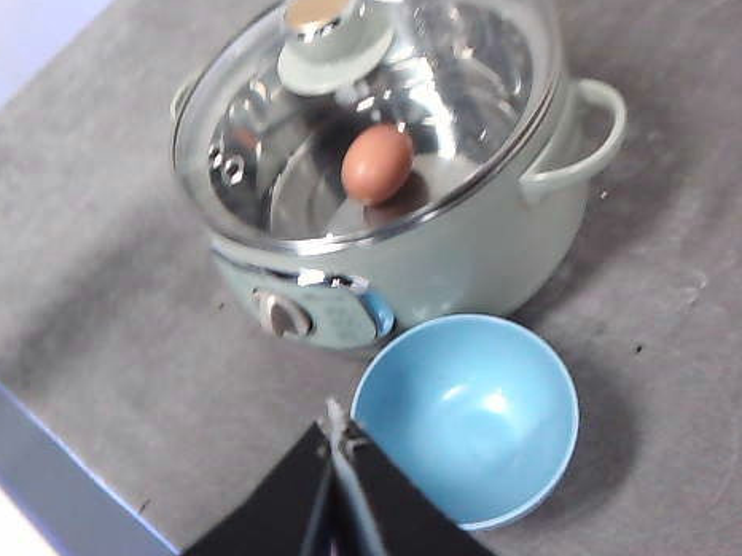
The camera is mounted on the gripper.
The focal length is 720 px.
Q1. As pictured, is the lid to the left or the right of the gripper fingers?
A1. Right

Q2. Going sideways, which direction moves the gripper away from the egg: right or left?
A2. Left

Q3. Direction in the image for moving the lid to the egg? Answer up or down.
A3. Down

